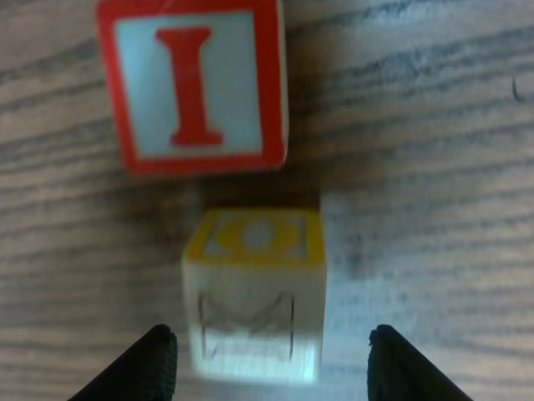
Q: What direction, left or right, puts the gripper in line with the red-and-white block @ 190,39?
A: left
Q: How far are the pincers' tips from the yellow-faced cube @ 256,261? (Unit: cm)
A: 2.8
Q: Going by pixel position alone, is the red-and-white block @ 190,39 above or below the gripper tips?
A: above
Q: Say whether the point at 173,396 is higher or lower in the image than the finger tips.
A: lower
